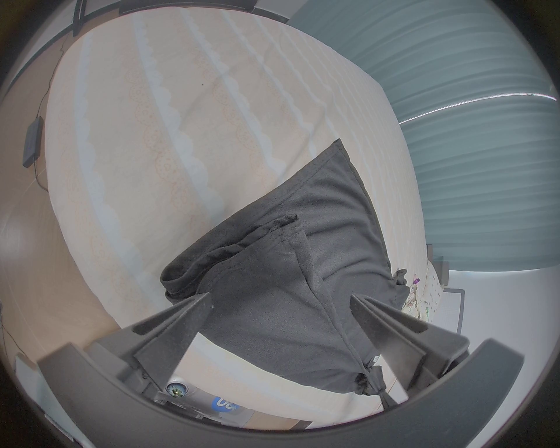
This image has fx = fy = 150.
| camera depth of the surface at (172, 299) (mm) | 94 |
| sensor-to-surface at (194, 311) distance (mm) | 71 |
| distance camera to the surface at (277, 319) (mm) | 137 |
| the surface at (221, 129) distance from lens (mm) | 125 |
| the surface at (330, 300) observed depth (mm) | 182 |
